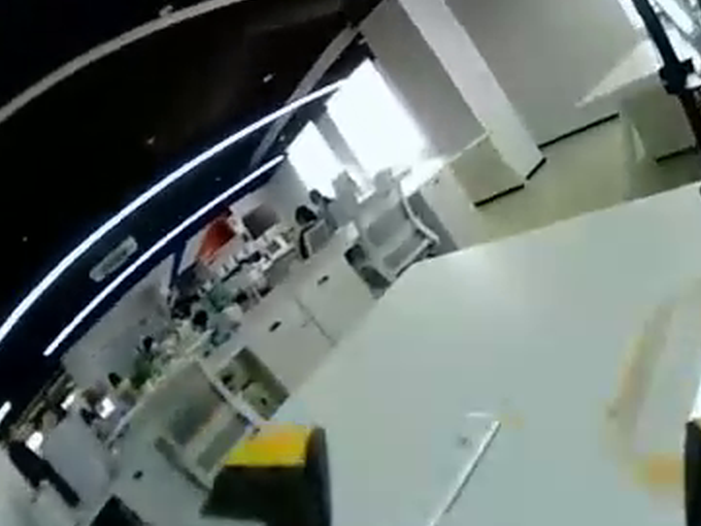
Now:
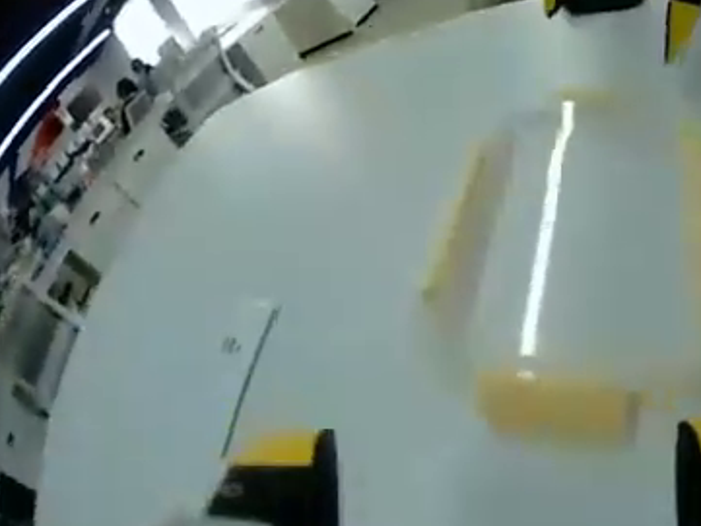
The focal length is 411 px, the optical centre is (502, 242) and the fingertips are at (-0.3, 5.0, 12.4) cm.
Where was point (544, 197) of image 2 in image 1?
out of view
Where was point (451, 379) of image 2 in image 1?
[625, 467]
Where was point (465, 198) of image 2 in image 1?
[639, 346]
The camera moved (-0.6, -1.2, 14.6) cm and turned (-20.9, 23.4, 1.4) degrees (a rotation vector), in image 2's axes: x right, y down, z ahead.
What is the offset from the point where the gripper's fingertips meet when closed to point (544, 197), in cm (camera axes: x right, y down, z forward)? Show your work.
Same point in image 1: out of view, so can't triangulate
Depth ≈ 24.0 cm
Right of the camera = (x − centre x) × depth / focal length = (544 − 502) × 24.0 / 411 = 2.5 cm
Down from the camera = (y − centre y) × depth / focal length = (197 − 242) × 24.0 / 411 = -2.6 cm
From the fingertips = (right, down, depth) − fingertips = (2.5, -2.6, 24.0) − (-0.3, 5.0, 12.4) = (2.8, -7.6, 11.6) cm
Would closing now pinch that exact spot? no
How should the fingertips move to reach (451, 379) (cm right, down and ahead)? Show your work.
Same point in image 1: (625, 467)
Lens distortion: too large to triangulate
Depth ≈ 18.7 cm
Right of the camera ≈ -2.4 cm
Down from the camera ≈ 6.5 cm
From the fingertips = (right, down, depth) − fingertips = (-2.4, 6.5, 18.7) − (-0.3, 5.0, 12.4) = (-2.1, 1.5, 6.3) cm
Would closing now pinch that exact spot? no
